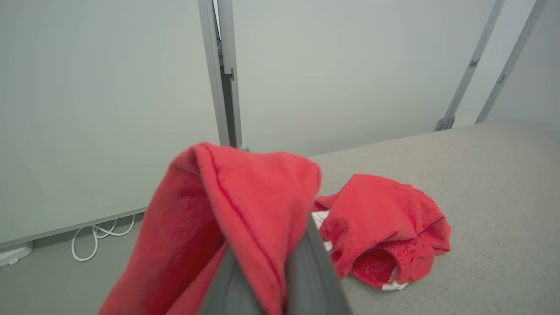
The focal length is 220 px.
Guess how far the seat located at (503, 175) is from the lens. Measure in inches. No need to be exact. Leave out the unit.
16
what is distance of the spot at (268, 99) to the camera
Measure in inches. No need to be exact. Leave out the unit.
27
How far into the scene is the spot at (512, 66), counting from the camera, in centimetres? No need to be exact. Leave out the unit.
81
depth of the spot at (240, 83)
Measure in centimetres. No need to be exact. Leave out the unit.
61
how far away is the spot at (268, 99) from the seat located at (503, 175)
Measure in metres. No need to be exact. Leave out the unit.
0.60
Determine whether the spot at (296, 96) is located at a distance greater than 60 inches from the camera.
no
